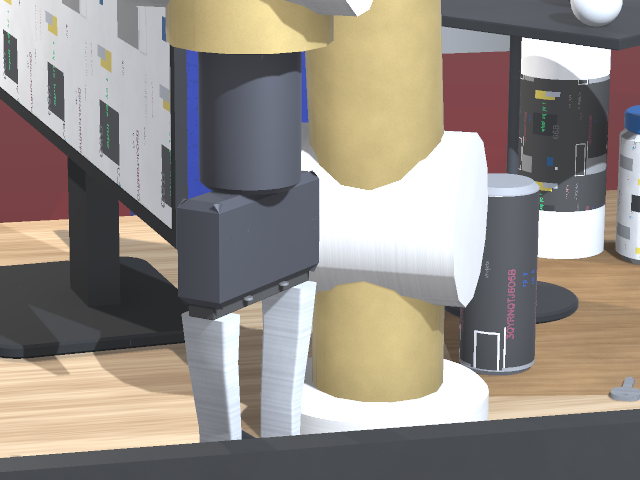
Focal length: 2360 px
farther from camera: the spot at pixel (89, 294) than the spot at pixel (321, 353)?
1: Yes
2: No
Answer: 1
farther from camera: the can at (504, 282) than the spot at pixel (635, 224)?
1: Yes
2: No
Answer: 2
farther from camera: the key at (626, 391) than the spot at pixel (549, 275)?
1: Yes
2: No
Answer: 2
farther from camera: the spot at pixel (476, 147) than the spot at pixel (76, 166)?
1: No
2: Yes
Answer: 1
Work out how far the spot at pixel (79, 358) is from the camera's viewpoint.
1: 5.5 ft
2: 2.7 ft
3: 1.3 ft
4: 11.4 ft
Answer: 1
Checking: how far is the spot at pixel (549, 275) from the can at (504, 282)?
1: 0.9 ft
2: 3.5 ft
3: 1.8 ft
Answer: 1
